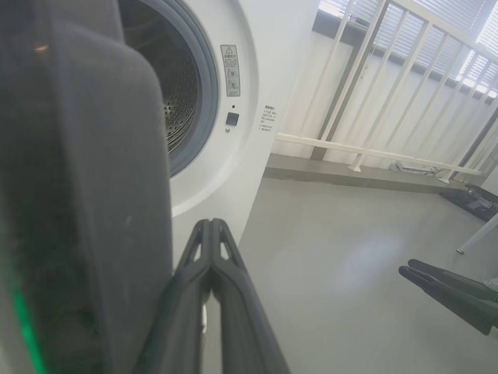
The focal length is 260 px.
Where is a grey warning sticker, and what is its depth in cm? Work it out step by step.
Pixel: (230, 70)
Edge pixels: (228, 45), (234, 96)
Size in pixels = √((234 − 228)² + (96 − 45)²) = 51 px
Real size ≈ 8.2 cm
Depth = focal length × real size / size in pixels = 260 × 8.2 / 51 = 41.8 cm
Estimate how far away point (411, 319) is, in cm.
73.1
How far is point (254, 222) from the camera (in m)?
1.022
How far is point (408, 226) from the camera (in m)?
1.246
